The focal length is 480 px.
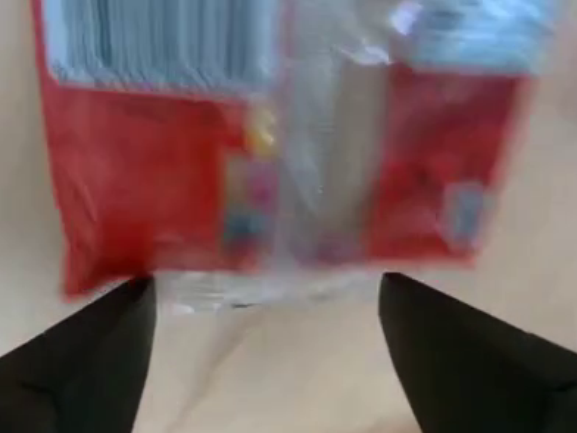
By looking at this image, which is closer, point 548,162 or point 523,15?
point 523,15

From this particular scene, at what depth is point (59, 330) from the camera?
7.3cm

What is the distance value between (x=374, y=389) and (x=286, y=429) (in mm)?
29

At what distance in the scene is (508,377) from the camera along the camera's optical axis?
0.229 ft

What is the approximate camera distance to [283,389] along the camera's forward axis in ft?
0.434

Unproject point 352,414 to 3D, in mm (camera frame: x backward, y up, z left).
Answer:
(-146, -59, -19)

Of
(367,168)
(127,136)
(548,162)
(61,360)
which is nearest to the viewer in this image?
(61,360)

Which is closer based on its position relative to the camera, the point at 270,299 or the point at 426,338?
the point at 426,338

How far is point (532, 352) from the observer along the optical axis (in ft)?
0.240

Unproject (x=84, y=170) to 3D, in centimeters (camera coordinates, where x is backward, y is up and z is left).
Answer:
(-8.5, 0.9, 3.8)

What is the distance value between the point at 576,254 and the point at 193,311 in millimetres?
116

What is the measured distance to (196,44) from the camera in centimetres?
8.4

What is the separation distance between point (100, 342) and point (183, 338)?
0.046 m

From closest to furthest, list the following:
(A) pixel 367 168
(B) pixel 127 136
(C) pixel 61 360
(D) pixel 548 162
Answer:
1. (C) pixel 61 360
2. (B) pixel 127 136
3. (A) pixel 367 168
4. (D) pixel 548 162

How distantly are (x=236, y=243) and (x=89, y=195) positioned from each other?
32 mm

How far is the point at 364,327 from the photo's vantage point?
0.134 m

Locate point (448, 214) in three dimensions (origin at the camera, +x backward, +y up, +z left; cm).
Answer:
(-12.2, 0.1, -3.8)

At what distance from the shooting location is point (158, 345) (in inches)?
4.43

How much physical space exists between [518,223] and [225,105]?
93 mm

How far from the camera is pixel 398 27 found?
99mm

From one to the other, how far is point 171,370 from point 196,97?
0.069 m

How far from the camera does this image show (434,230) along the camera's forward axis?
0.122m

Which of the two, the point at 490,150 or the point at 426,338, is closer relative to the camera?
the point at 426,338
